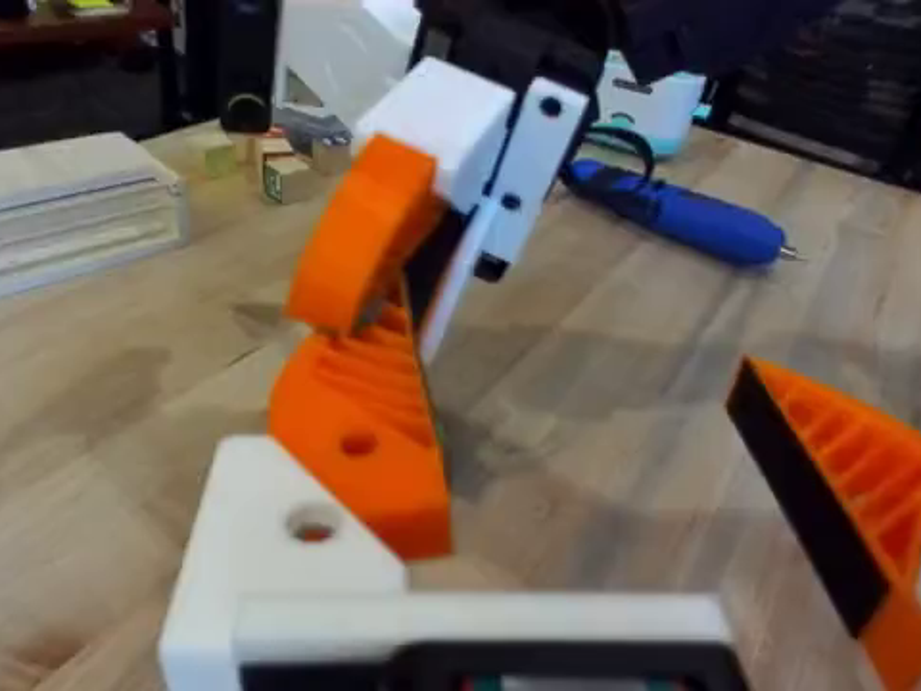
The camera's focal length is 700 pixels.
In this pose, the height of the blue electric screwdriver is 3.8 cm.
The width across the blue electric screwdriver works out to 4.5 cm.
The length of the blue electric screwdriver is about 21.8 cm.
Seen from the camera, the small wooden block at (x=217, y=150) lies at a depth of 62.4 cm.
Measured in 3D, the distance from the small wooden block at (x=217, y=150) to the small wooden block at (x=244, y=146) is 7.0 cm.
